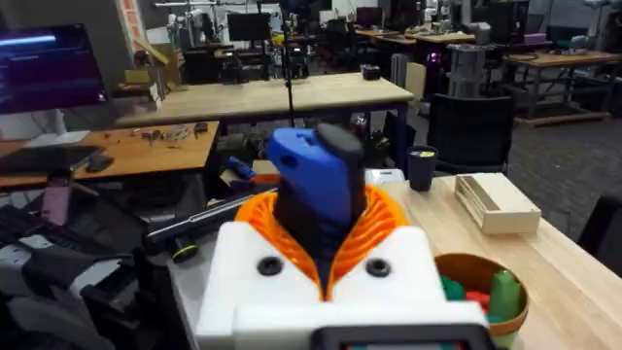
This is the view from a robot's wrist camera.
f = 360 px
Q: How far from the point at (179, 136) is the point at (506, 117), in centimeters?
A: 174.4 cm
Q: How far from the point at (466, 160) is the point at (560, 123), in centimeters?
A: 269.9 cm
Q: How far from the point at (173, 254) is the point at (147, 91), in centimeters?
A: 256.5 cm
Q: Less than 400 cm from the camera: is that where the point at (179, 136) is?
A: yes
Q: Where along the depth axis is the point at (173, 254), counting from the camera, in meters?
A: 0.276 m
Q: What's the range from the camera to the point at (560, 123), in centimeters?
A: 394.9 cm
